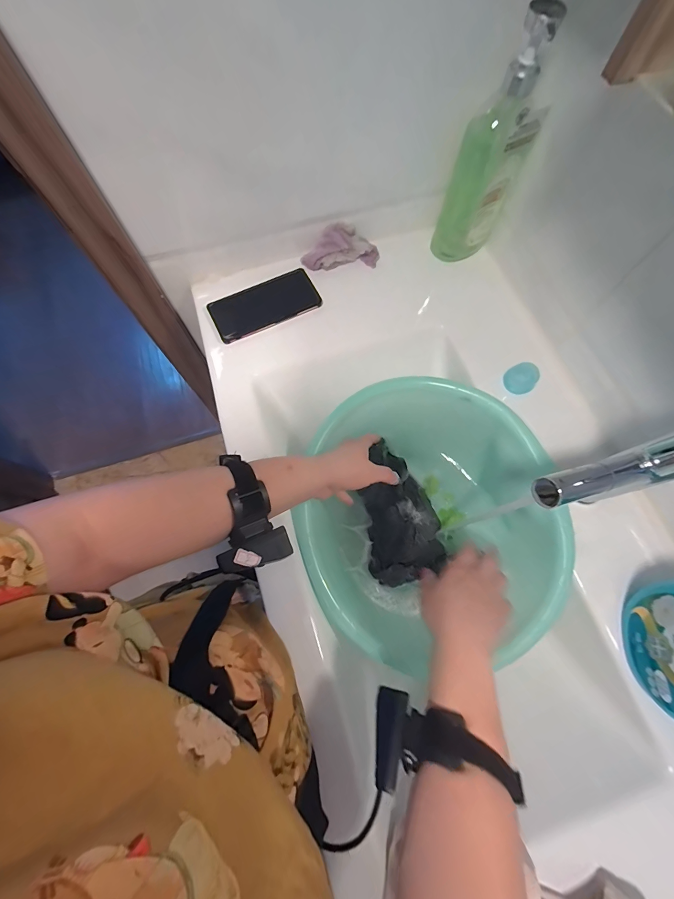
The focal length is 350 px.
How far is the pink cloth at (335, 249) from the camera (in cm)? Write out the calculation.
Edges: (301, 258), (378, 253)
Actual span parallel to the image plane ≈ 12.9 cm
Apparent span = √((378 - 301)² + (258 - 253)²) = 77 px
Depth = focal length · actual span / apparent span = 350 · 12.9 / 77 = 58.6 cm
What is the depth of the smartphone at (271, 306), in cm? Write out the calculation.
Edges: (214, 325), (314, 285)
Actual span parallel to the image plane ≈ 17.0 cm
Apparent span = √((314 - 214)² + (325 - 285)²) = 108 px
Depth = focal length · actual span / apparent span = 350 · 17.0 / 108 = 55.1 cm
